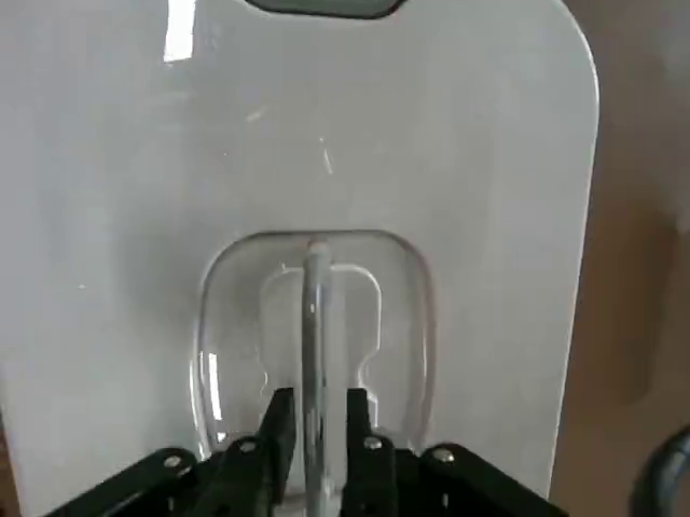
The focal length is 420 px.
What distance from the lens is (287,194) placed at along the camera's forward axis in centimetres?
14.1

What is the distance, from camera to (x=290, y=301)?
14.9cm

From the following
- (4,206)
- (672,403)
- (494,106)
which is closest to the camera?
(4,206)

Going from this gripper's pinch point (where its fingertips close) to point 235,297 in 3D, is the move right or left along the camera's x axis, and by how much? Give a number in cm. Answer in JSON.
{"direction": "left", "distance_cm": 3.0}

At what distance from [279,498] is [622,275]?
370 millimetres

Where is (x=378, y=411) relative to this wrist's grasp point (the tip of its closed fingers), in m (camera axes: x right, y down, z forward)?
(0.023, 0.011, 0.024)

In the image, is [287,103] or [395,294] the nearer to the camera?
[287,103]

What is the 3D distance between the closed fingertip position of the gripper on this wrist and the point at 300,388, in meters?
0.011

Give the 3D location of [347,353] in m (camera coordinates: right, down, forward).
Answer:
(0.001, 0.038, 0.169)

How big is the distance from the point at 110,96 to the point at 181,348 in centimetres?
8.3

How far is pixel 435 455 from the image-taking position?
0.102 metres

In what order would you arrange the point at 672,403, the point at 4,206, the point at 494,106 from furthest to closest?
the point at 672,403, the point at 494,106, the point at 4,206

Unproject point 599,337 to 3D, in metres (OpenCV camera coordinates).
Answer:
(0.233, 0.071, 0.381)

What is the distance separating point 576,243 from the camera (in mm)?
179

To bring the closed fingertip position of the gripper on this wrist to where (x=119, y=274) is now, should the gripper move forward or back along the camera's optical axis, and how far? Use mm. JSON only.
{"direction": "back", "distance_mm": 22}

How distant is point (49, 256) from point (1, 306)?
22mm

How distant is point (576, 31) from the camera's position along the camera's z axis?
15.4 centimetres

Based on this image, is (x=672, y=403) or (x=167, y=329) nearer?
(x=167, y=329)

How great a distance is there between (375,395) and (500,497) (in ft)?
0.308

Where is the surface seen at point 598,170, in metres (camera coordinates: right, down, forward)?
(0.209, -0.074, 0.343)

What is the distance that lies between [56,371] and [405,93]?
15.1 cm

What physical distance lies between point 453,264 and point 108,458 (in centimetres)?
14.8

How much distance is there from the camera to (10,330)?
0.432 ft

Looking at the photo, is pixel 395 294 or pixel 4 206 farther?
pixel 395 294

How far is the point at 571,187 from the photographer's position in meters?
0.171

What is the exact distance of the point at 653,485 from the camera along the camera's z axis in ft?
1.417

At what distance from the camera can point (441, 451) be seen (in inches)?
4.07
